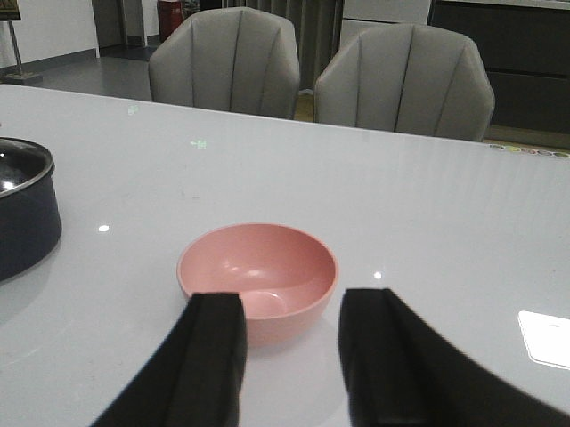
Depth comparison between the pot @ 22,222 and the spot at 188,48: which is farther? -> spot at 188,48
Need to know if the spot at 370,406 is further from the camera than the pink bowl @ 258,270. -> No.
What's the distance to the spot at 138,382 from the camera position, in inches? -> 3.3
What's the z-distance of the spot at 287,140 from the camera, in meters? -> 0.807
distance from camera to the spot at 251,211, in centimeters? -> 57.0
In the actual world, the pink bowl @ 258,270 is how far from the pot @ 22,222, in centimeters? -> 22.4
